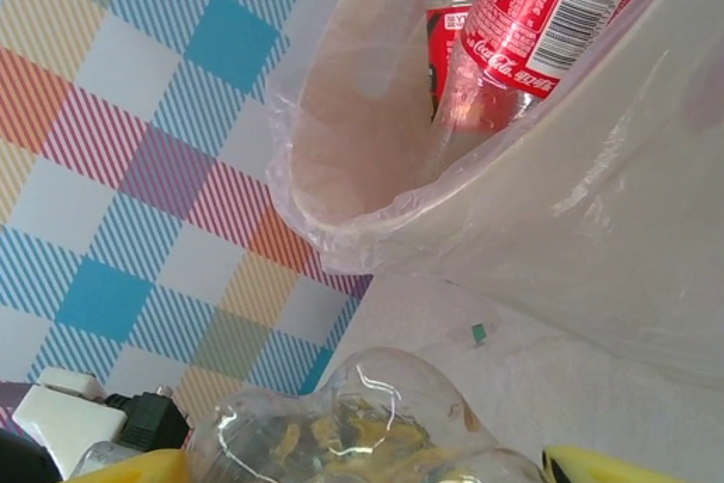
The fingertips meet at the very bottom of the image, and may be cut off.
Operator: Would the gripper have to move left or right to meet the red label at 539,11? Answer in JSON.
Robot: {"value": "right"}
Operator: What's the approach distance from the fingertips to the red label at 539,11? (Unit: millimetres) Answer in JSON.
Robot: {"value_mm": 144}
